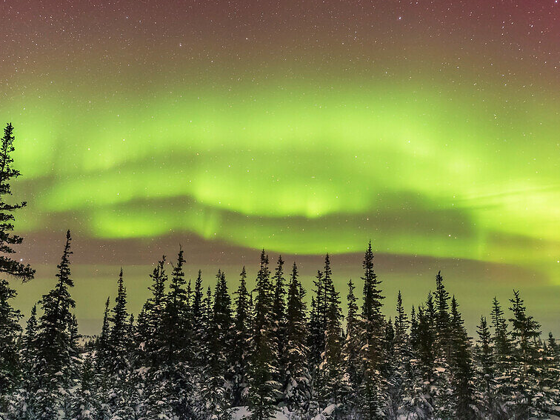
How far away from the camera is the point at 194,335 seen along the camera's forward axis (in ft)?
153

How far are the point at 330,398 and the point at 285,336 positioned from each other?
7.50 m

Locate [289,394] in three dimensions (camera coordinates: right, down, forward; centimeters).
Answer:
(73, 1697, 4156)

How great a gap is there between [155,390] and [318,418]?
1250 centimetres

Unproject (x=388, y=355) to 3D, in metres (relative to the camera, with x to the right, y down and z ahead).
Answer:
(11.48, 15.76, 49.74)

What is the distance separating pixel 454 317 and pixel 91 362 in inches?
1487

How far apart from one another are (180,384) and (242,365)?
678cm

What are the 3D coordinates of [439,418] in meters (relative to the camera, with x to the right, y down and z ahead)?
(12.32, 16.43, 36.56)

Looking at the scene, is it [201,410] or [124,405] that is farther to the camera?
[201,410]

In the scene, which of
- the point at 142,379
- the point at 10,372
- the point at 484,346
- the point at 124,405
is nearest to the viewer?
the point at 10,372

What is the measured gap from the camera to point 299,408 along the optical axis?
124 feet

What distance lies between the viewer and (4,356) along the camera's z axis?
23.2m

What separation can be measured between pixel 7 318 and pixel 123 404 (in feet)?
39.2

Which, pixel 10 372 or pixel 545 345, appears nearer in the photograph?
pixel 10 372

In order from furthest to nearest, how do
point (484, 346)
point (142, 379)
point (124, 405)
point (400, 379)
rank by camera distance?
1. point (400, 379)
2. point (484, 346)
3. point (142, 379)
4. point (124, 405)

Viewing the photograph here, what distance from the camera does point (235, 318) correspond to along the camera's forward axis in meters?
46.8

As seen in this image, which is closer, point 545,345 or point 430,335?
point 545,345

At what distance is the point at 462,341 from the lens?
4414 cm

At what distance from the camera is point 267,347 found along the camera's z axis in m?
41.4

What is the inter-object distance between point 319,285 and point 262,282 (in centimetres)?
1138

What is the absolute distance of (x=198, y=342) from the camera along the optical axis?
48.4 meters

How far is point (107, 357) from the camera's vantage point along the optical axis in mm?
46368

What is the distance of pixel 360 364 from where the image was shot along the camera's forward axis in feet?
124
